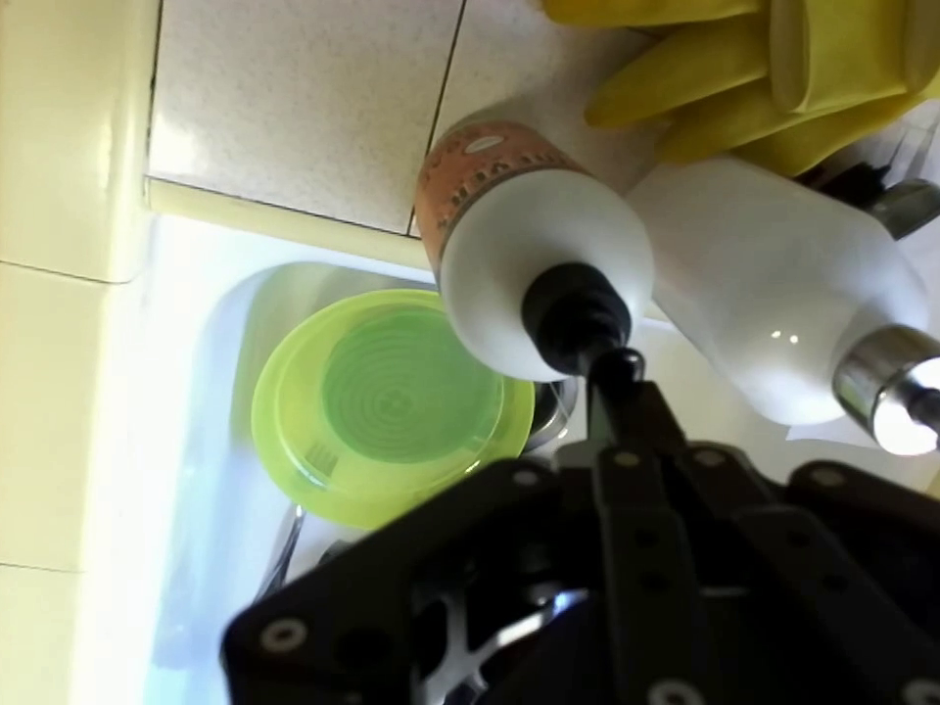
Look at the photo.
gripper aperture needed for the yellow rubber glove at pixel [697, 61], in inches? about 1.1 inches
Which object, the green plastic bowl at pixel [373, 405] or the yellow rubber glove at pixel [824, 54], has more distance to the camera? the green plastic bowl
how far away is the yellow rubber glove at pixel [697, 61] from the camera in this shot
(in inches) about 10.8 inches
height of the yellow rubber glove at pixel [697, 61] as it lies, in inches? about 1.7 inches
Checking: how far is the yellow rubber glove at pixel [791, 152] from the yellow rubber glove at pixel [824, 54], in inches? about 1.5 inches
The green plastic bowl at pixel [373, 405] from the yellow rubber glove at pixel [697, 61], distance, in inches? about 12.2 inches
